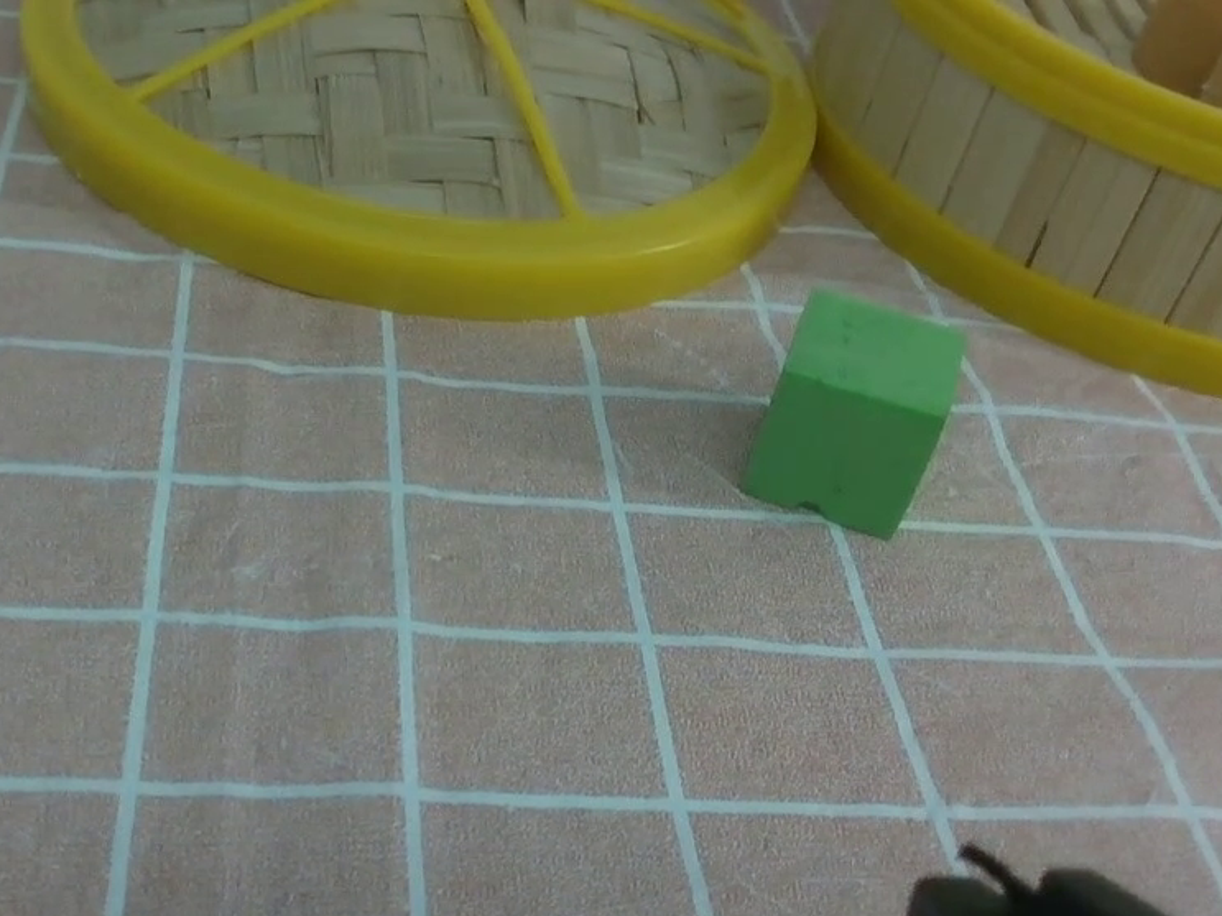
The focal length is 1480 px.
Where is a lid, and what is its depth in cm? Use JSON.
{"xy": [428, 247], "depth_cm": 33.6}
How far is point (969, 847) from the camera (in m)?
0.24
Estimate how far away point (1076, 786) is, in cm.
27.4
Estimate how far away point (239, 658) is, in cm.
26.5
